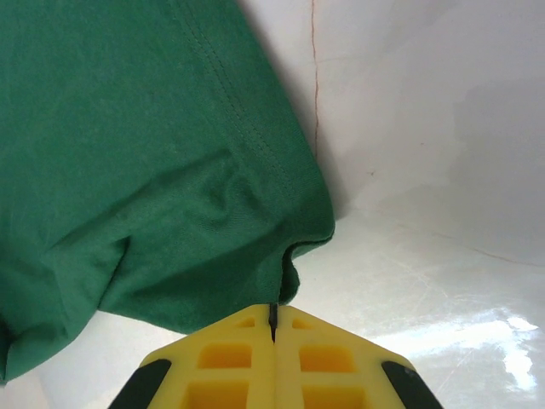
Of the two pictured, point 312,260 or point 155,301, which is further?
point 155,301

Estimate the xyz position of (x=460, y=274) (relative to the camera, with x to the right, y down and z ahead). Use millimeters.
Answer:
(61, 23, 107)

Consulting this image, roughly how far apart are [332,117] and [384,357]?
0.08 m

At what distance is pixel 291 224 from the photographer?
0.14m

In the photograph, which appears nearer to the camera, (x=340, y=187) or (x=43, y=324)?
(x=340, y=187)

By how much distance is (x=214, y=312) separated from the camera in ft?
0.56

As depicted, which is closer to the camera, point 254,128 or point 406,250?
point 406,250

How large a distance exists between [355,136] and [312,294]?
66 mm

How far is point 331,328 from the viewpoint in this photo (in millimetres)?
77

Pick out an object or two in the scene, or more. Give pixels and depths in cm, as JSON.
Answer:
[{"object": "hem", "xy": [288, 255], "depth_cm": 13.7}]

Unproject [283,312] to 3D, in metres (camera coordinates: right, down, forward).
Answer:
(0.003, 0.027, 0.085)

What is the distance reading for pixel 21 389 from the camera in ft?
1.22

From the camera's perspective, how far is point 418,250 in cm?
11.3

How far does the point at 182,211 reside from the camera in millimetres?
168

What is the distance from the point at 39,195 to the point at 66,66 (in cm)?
11.1

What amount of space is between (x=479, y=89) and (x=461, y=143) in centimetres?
1.5

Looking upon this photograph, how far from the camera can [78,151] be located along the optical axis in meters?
0.21

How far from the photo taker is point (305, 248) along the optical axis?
0.13 meters
